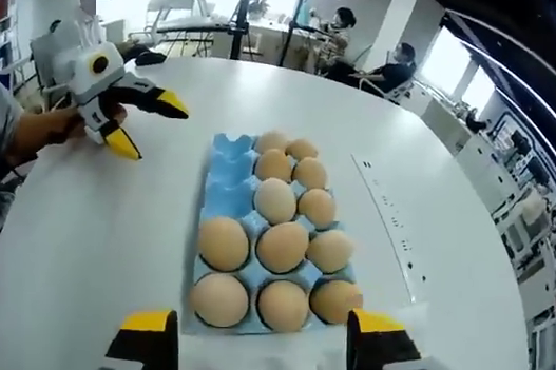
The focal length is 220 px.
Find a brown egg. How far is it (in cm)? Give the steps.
Position in the image: (282, 245)
Edge pixels: (264, 265), (303, 226)
Size in the image = sqrt((303 - 264)^2 + (265 - 226)^2) = 55 px
Real size: about 4.7 cm
Distance from the camera = focal length * real size / size in the image = 220 * 4.7 / 55 = 18.8 cm
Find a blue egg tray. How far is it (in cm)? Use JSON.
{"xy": [232, 183], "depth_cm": 24.1}
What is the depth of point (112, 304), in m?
0.159
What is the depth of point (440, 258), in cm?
28.2
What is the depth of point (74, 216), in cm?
19.6
